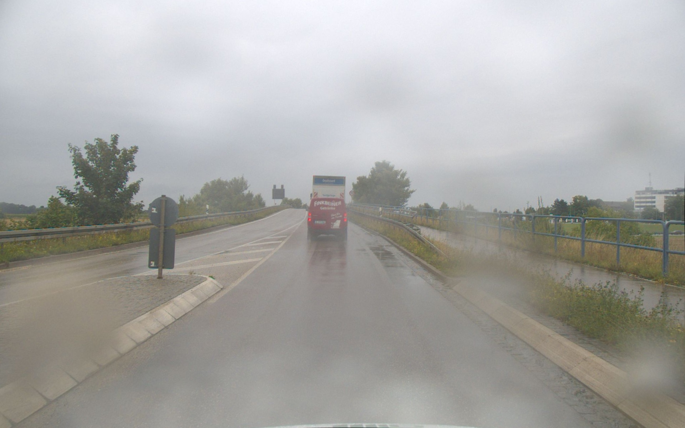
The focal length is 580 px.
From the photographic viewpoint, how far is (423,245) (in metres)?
20.6

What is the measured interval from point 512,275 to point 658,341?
17.0 feet

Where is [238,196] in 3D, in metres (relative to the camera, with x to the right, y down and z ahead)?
(-14.61, -1.75, 76.76)

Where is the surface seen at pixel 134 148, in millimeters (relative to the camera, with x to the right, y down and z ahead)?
(-11916, -3317, 32177)

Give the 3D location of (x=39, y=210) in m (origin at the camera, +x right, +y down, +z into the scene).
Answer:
(-12.63, 0.01, 23.61)

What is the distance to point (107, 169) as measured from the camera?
3016cm

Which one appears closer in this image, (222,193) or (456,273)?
(456,273)

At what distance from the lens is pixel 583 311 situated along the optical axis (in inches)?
264

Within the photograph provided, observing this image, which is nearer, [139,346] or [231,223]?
[139,346]

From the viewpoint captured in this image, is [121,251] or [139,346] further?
[121,251]

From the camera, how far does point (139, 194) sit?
30.9 metres

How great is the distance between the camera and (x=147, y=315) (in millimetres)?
7561

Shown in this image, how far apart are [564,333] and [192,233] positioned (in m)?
26.0

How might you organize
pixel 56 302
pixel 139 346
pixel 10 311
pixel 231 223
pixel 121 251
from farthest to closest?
pixel 231 223 > pixel 121 251 > pixel 56 302 > pixel 10 311 > pixel 139 346

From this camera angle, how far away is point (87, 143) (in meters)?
31.5

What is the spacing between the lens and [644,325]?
559 cm

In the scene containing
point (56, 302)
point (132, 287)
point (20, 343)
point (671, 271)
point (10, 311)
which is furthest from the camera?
point (671, 271)

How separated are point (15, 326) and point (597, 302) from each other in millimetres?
6909

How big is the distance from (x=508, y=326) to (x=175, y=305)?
479 centimetres

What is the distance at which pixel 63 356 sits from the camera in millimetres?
5428

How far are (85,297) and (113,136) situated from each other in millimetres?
24629

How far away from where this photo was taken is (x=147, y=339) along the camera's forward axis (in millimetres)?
6847

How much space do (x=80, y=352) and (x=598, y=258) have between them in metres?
13.4
